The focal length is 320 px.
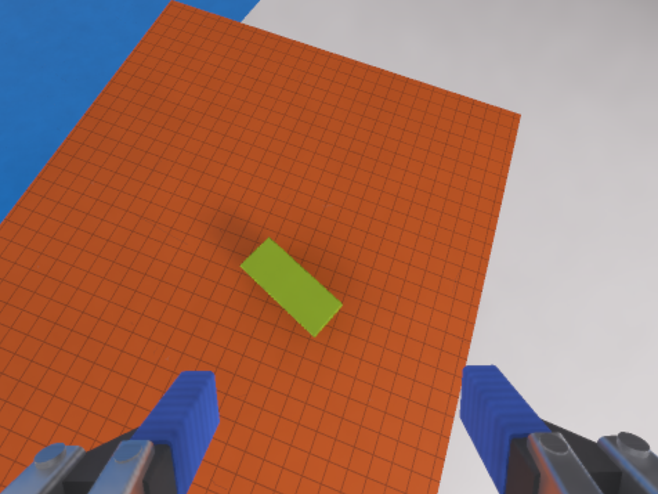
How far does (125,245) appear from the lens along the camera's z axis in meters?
0.250

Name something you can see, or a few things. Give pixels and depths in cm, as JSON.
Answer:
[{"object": "block", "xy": [292, 287], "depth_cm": 21.0}]

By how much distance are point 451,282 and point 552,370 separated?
0.307 feet

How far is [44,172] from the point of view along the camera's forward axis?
0.872 ft

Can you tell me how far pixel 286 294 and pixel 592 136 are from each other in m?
0.320

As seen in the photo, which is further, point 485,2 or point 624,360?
point 485,2

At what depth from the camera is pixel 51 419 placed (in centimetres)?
21.5

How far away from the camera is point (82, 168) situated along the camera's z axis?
268 millimetres

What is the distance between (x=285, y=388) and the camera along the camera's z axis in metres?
0.225

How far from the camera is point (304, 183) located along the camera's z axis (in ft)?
0.889

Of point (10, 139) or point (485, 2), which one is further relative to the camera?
point (10, 139)

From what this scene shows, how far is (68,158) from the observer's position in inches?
10.63

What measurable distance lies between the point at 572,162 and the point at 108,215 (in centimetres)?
40.3

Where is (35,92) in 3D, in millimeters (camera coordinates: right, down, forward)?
(-968, -511, 1055)

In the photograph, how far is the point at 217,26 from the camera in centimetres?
31.7

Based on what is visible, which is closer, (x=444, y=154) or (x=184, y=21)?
(x=444, y=154)

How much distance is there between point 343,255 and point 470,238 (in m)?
0.106

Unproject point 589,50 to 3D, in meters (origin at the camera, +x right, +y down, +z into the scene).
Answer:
(0.274, -0.206, 0.328)
